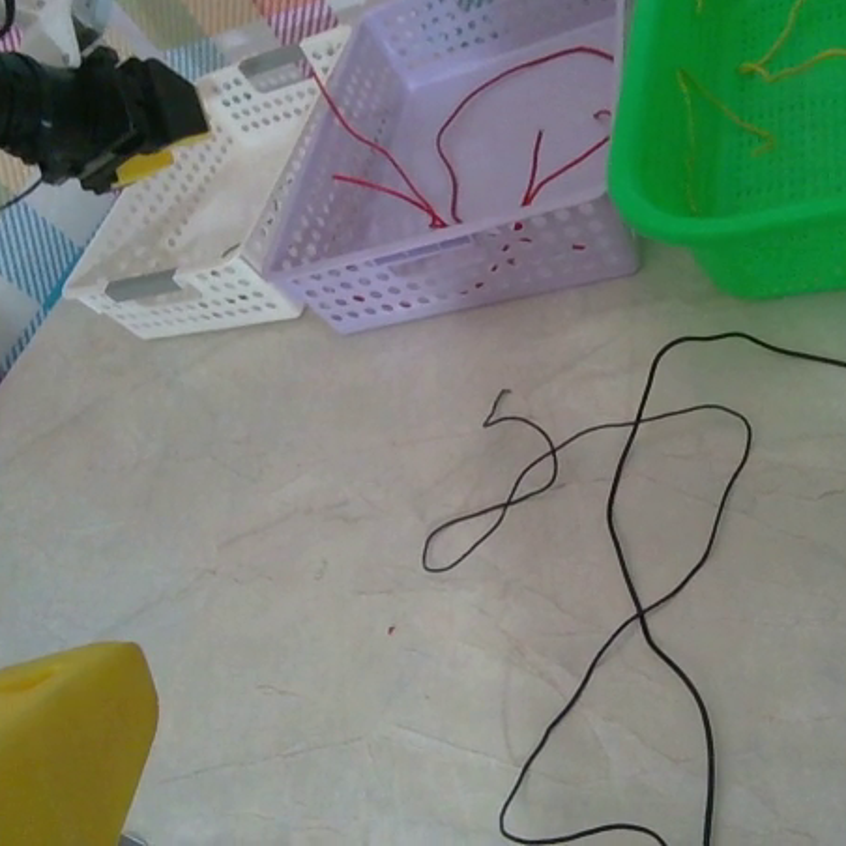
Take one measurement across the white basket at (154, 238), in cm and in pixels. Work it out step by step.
Real size ≈ 32.7 cm
Edge pixels: (161, 338), (338, 29)
Size in pixels = √((338 − 161)² + (338 − 29)²) = 356 px
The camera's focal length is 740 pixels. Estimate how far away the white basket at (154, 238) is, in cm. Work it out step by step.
Distance from the camera = focal length × real size / size in pixels = 740 × 32.7 / 356 = 68.0 cm
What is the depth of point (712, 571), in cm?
35.2
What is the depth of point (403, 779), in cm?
35.9
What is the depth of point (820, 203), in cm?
31.8
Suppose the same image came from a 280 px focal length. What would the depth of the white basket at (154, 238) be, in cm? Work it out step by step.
Distance from the camera = focal length × real size / size in pixels = 280 × 32.7 / 356 = 25.7 cm
